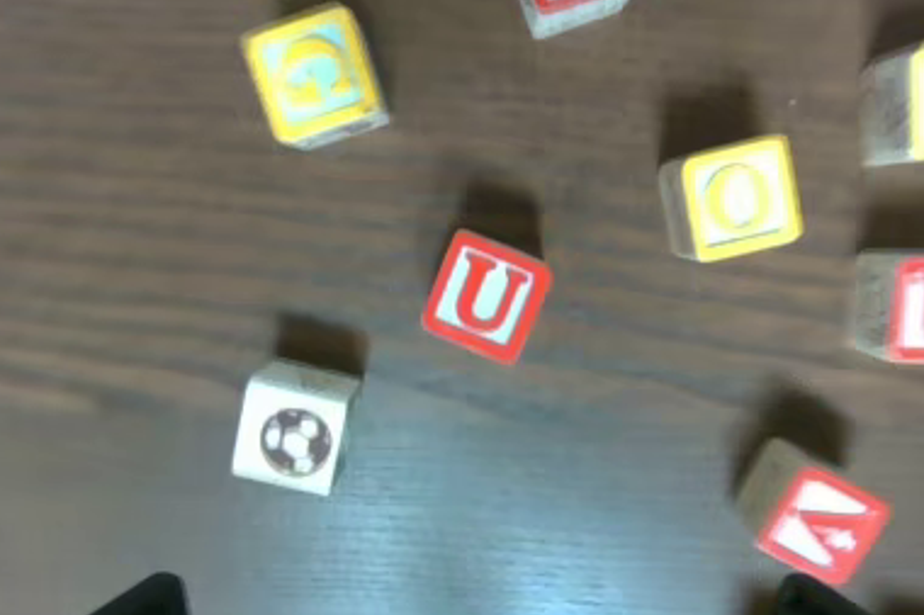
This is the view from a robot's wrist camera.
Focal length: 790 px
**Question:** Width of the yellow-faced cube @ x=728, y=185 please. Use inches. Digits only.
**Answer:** 1.5

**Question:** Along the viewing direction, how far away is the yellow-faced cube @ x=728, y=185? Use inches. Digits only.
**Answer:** 8.7

